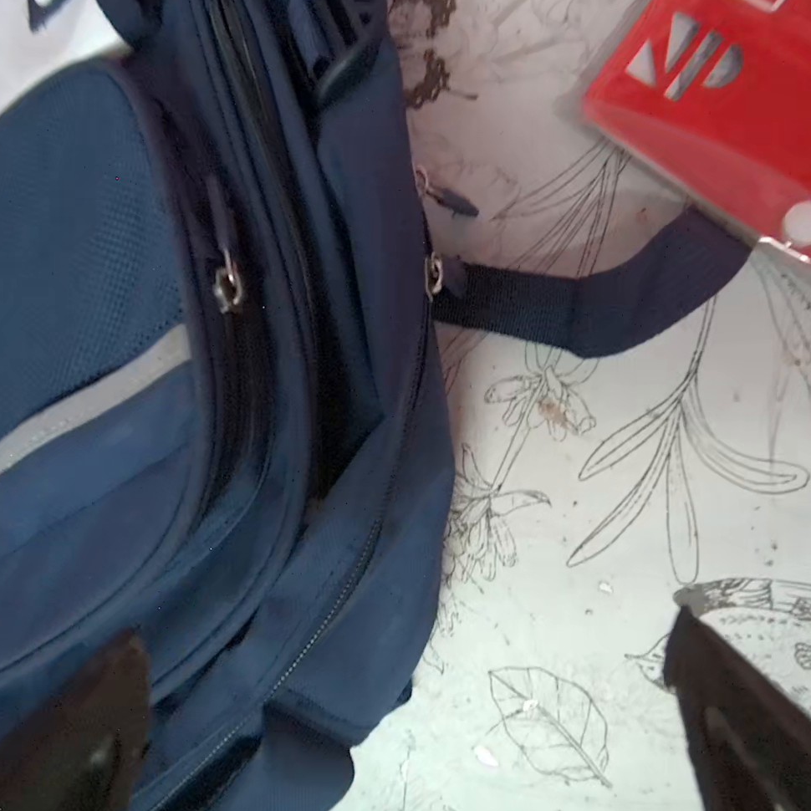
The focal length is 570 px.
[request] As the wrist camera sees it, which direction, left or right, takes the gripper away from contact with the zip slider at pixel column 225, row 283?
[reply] Right
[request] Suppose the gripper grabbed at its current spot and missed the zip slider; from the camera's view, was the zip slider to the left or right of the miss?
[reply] Left
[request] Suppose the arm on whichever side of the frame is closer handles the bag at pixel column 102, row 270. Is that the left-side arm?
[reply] Yes
